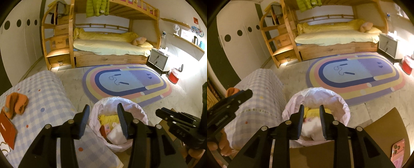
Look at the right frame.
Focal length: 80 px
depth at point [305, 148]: 19.1 cm
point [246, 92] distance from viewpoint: 11.4 cm
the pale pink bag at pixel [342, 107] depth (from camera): 28.2 cm
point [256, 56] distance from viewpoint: 143.7 cm
